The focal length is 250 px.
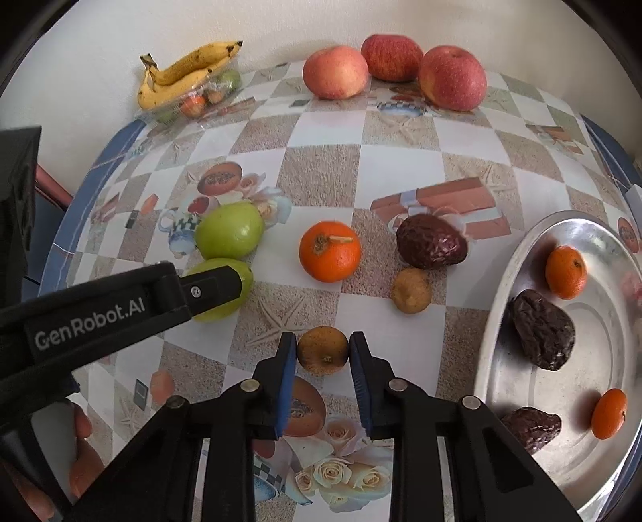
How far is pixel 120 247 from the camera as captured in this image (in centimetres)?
21.4

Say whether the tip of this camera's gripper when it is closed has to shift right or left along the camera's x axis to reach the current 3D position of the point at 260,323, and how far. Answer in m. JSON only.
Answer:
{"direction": "left", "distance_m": 0.039}

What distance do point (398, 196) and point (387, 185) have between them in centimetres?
1.2

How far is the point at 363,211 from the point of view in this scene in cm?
16.1

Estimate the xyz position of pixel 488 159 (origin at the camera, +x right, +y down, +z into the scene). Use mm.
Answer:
(136, -94, 149)

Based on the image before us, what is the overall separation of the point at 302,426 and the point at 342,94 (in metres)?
0.288

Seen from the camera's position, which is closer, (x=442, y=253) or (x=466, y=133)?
(x=442, y=253)

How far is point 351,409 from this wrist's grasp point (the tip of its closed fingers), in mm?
42

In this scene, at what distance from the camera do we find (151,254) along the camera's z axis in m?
0.195

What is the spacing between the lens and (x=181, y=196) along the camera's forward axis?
0.691 ft

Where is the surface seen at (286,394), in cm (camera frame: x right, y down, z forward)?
(-1.2, 4.2, 7.9)

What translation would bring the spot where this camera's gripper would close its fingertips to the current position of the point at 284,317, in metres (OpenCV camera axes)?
(-0.023, -0.011, 0.020)

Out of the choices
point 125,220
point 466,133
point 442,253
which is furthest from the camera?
point 125,220

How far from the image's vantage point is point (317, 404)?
12.7cm

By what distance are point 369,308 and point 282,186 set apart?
0.375ft

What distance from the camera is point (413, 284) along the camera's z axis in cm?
12.0

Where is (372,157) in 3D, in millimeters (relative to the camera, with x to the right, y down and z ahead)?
(40, -91, 171)

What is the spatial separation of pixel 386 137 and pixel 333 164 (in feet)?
0.172

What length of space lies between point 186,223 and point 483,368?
0.239 m

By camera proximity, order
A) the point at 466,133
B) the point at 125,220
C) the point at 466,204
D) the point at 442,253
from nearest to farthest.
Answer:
the point at 442,253, the point at 466,204, the point at 466,133, the point at 125,220

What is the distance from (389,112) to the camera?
0.191 meters

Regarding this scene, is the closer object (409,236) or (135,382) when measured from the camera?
(409,236)

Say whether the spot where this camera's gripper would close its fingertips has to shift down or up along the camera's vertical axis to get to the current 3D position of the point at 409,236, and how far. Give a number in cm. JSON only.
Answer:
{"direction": "up", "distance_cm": 5.7}

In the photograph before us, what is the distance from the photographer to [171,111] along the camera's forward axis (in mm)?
265

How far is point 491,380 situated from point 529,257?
0.076 metres

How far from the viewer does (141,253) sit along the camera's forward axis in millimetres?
200

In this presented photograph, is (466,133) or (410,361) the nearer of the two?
(410,361)
